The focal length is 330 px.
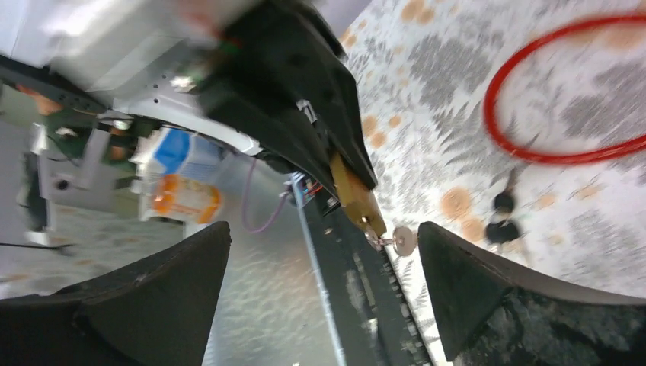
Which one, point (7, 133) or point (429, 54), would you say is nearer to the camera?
point (429, 54)

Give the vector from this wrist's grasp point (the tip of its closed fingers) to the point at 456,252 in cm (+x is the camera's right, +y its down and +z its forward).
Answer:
(4.3, 0.3, -4.4)

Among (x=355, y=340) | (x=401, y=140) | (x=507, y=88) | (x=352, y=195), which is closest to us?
(x=352, y=195)

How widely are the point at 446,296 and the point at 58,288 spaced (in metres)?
2.24

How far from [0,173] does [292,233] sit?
216.7 cm

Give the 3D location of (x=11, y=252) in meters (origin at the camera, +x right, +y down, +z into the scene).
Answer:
(-1.641, 0.344, 1.702)

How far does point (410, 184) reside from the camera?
0.47 meters

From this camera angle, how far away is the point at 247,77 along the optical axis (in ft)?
0.52

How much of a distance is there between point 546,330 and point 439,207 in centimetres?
37.8

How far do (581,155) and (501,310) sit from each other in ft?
1.08

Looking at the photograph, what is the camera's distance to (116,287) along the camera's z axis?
0.07m

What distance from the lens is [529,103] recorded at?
38.4 cm

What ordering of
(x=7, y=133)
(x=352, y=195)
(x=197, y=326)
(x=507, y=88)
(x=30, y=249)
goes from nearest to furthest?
(x=197, y=326) < (x=352, y=195) < (x=507, y=88) < (x=30, y=249) < (x=7, y=133)

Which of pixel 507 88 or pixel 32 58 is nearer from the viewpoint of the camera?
pixel 32 58

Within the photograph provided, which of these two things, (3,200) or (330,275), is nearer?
(330,275)

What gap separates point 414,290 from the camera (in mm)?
417

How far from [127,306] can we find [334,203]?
485 mm

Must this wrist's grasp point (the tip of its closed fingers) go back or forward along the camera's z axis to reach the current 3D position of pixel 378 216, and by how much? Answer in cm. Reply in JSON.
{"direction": "forward", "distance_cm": 6.2}

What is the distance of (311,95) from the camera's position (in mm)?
169

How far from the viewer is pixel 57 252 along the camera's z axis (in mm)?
1833

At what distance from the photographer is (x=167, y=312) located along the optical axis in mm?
92

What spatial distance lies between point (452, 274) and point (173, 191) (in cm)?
77.2

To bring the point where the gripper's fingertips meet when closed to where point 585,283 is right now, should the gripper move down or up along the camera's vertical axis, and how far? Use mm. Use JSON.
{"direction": "down", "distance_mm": 71}

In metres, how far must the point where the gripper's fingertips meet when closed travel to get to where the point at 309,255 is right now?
0.43

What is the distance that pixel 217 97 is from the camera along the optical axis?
0.15 m

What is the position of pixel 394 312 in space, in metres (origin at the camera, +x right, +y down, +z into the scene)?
(0.089, 0.163, 0.427)

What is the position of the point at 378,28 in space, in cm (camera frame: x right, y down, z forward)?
(10.0, -29.9, 61.9)
